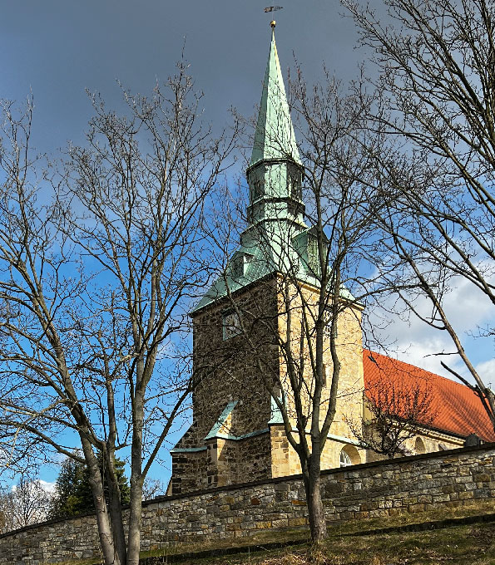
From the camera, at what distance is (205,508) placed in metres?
13.5

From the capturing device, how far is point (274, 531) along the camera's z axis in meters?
12.2

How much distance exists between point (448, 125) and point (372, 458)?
17224 mm

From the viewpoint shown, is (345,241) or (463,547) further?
(345,241)

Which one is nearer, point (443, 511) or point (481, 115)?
point (481, 115)

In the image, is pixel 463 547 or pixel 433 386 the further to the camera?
pixel 433 386

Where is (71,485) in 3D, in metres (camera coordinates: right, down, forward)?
(-9.39, 10.83, 35.41)

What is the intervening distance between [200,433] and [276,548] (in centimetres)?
1186

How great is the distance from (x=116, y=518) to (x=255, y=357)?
11.4 ft

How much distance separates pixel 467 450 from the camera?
10.5m

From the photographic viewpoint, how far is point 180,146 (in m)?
11.0

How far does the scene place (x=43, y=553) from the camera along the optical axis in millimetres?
16891

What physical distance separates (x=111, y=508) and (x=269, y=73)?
20381 mm

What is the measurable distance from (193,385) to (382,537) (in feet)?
12.0

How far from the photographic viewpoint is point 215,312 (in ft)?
73.4

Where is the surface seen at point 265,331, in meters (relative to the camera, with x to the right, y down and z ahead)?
(0.54, 1.43, 19.53)

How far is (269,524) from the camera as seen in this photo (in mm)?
12375

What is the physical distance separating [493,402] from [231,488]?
7.83m

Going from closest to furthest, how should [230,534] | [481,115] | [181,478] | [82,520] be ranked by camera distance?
[481,115], [230,534], [82,520], [181,478]

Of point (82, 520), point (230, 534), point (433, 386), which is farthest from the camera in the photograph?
point (433, 386)

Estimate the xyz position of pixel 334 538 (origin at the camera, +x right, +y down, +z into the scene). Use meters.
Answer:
(1.33, 3.89, 10.09)

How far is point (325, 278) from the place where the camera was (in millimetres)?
11094

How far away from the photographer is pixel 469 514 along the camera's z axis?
974 centimetres
